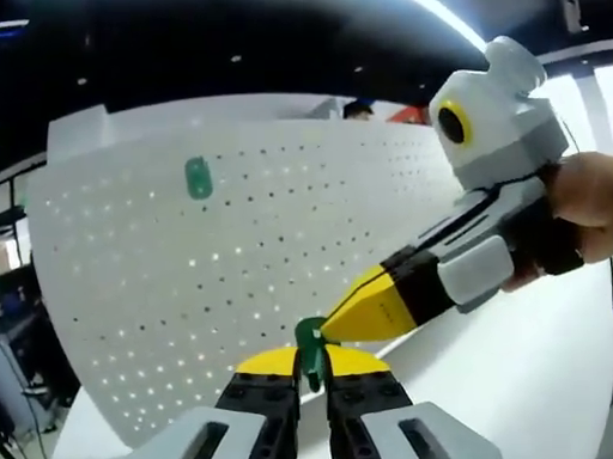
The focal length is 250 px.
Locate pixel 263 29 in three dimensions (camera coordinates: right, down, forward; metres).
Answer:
(-0.392, -1.829, 1.772)

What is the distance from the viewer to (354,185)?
34.6 centimetres

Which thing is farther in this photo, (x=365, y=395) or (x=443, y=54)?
(x=443, y=54)

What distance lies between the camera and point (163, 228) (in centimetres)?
22.9

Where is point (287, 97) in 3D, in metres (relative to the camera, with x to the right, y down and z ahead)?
(-0.234, -1.652, 2.879)

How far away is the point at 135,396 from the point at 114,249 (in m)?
0.173

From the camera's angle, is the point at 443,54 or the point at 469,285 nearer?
the point at 469,285

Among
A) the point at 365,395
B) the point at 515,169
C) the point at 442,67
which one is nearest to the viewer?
the point at 365,395

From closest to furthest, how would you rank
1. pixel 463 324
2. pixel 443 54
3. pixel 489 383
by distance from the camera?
1. pixel 489 383
2. pixel 463 324
3. pixel 443 54

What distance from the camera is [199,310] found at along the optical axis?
0.243 metres

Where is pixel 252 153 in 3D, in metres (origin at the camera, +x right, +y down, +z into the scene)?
(-0.062, -0.086, 0.275)

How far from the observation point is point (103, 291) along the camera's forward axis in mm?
193

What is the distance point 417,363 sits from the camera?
1.040 feet

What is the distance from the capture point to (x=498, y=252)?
7.9 cm

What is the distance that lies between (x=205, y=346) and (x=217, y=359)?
22mm

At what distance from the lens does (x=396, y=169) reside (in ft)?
1.280

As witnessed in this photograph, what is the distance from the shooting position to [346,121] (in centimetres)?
34.3

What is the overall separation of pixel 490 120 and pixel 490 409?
0.298m

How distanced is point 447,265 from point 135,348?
28.8 cm

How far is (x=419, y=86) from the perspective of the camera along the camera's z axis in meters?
3.415

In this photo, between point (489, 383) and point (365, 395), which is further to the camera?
point (489, 383)

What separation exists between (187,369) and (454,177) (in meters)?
0.594

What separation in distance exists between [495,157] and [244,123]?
255mm
